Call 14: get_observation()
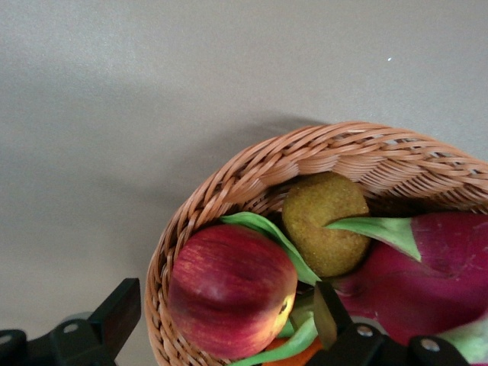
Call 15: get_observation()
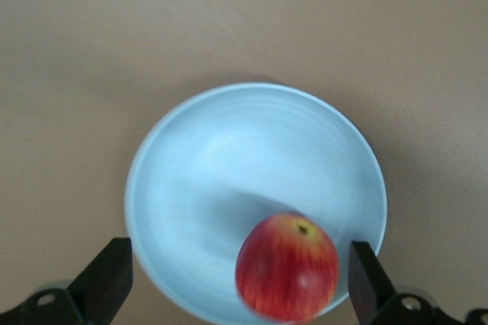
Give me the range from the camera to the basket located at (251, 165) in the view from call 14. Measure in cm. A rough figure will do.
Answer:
I'd say 16cm.
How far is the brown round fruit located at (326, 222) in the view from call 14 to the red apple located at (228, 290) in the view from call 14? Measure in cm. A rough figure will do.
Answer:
I get 7cm.
